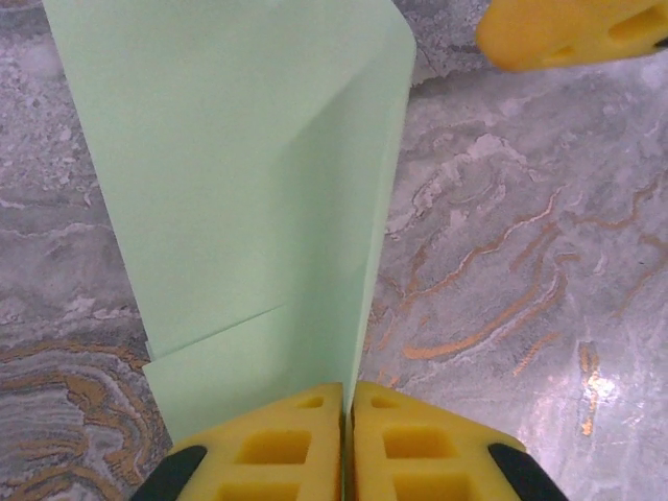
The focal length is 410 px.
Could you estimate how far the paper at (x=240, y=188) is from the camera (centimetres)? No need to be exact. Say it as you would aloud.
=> Eleven centimetres.
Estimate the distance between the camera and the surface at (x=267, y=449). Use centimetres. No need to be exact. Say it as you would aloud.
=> Seven centimetres.
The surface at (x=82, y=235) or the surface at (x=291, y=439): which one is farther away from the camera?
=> The surface at (x=82, y=235).
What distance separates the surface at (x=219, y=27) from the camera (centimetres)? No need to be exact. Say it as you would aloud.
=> Twelve centimetres.
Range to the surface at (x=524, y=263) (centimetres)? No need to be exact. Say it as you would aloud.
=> Twelve centimetres.
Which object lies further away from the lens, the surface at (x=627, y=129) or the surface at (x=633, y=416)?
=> The surface at (x=627, y=129).
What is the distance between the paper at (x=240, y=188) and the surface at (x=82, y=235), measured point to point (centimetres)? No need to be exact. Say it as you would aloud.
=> Four centimetres.
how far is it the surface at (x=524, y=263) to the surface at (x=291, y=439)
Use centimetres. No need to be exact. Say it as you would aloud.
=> Eight centimetres.
